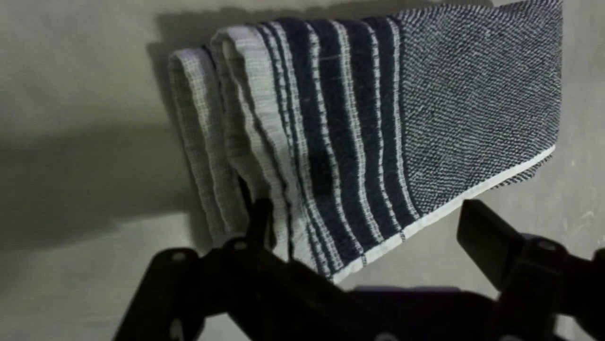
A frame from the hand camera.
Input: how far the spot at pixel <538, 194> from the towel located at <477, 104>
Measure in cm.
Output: 24.1 centimeters.
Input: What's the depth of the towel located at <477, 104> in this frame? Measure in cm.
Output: 26.4 centimeters.
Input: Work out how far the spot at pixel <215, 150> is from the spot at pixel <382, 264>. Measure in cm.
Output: 16.8 centimeters.
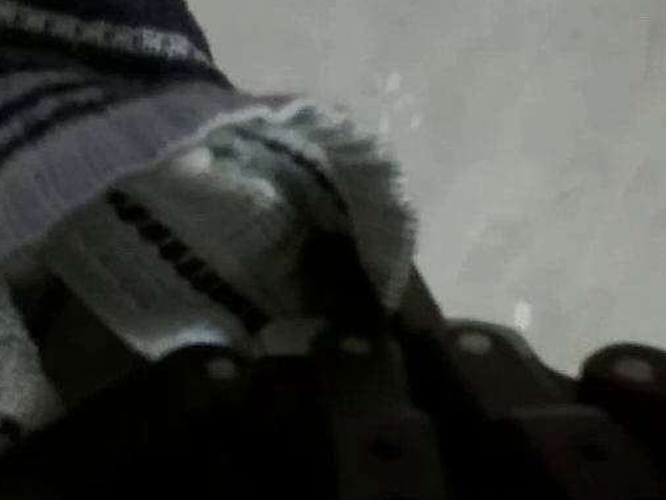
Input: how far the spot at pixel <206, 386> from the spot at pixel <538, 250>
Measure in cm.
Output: 27.9 centimeters.
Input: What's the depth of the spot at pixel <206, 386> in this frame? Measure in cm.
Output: 11.6 centimeters.
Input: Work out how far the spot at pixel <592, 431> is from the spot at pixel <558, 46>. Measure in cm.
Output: 27.8 centimeters.
